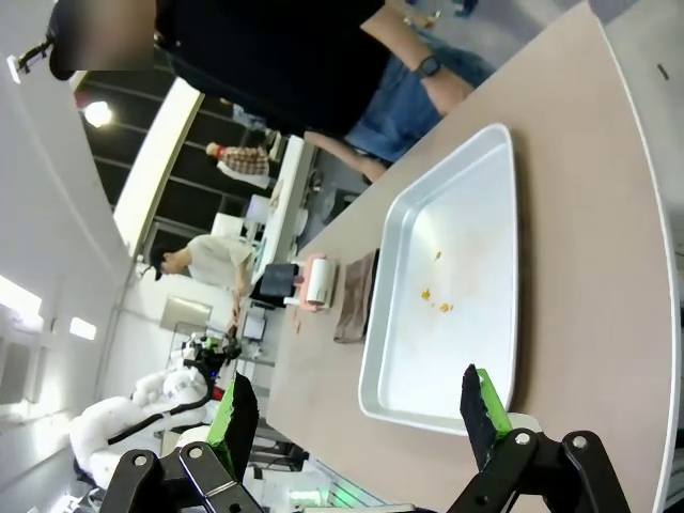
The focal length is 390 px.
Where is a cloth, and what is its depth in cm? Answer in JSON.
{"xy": [359, 273], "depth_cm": 73.6}
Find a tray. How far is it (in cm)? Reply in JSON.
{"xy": [450, 235], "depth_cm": 50.5}
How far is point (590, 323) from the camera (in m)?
0.267
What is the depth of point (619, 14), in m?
1.061
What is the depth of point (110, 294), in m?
4.640
